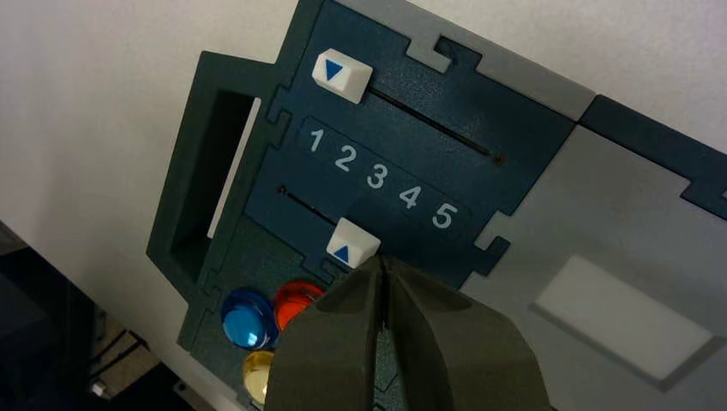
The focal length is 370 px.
Do you have the bottom slider in sight? Reply YES or NO. YES
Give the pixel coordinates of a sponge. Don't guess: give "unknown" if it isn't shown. unknown
